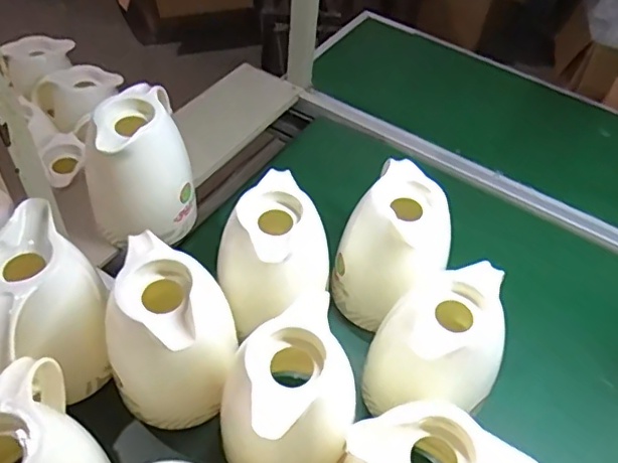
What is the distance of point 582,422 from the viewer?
0.756 metres

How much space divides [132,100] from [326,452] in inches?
19.98

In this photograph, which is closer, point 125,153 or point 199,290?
point 199,290

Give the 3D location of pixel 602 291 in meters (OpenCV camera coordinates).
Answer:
(0.421, 0.086, 0.832)

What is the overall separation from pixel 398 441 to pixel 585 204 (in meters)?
0.850

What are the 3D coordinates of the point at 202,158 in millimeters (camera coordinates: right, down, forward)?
(-176, -121, 963)

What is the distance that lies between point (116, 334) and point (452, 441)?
33.9cm

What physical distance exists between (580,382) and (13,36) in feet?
3.880

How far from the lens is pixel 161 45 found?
263.9 centimetres

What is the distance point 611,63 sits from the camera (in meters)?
2.380

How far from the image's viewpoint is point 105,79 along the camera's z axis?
3.730 ft

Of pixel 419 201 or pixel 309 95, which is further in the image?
pixel 309 95

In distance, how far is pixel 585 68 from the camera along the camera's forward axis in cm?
239.5

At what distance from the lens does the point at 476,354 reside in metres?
0.600

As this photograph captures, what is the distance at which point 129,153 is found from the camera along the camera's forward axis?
716 mm

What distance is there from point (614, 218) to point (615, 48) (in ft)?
5.018

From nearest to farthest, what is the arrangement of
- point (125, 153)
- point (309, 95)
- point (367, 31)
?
point (125, 153), point (309, 95), point (367, 31)

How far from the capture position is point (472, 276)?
63.6cm

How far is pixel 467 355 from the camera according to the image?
23.30 inches

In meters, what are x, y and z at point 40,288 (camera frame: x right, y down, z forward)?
(-0.265, 0.056, 0.574)

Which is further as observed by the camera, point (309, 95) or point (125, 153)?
point (309, 95)

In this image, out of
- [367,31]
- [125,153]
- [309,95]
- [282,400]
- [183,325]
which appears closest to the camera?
[282,400]

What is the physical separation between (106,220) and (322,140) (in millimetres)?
405
